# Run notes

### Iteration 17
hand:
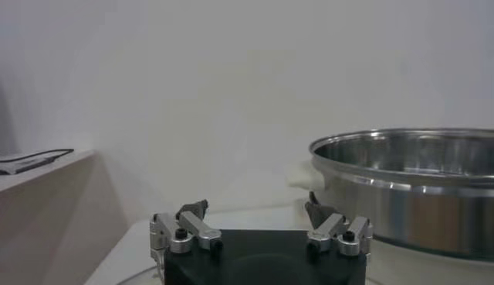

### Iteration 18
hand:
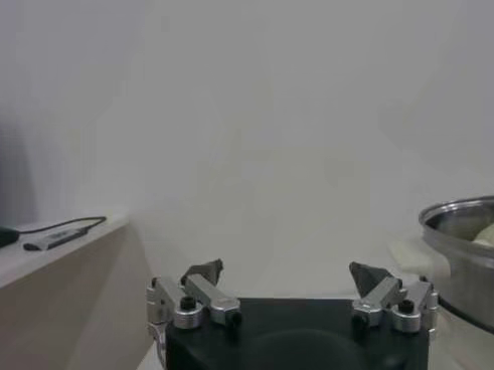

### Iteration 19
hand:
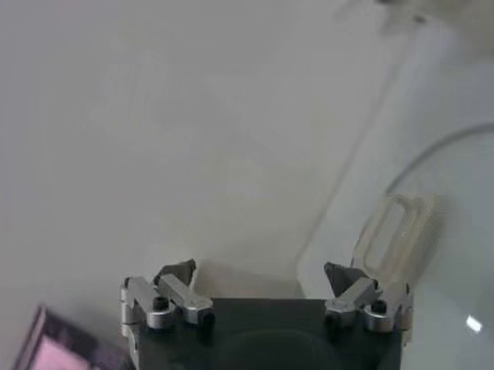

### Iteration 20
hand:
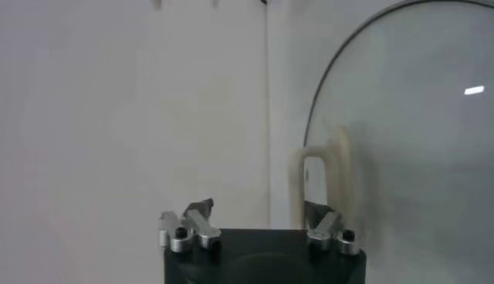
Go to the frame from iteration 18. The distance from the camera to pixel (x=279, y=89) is twenty-five inches.
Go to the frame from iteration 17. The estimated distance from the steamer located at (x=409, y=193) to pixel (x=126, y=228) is twenty-eight inches.
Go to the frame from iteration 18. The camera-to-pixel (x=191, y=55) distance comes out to twenty-six inches.
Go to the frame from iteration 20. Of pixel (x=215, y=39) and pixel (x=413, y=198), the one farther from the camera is pixel (x=215, y=39).
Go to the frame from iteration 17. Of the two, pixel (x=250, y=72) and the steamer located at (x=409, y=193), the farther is pixel (x=250, y=72).
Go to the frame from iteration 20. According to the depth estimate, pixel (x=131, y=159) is twenty inches from the camera.
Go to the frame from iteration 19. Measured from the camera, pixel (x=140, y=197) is twenty-seven inches away.
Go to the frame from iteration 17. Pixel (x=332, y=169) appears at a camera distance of eleven inches.
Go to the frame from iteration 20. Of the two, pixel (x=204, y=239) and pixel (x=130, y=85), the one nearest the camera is pixel (x=204, y=239).
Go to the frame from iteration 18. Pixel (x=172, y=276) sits twenty-nine inches from the camera.
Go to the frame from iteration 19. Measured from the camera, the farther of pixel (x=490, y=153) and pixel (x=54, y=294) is pixel (x=54, y=294).
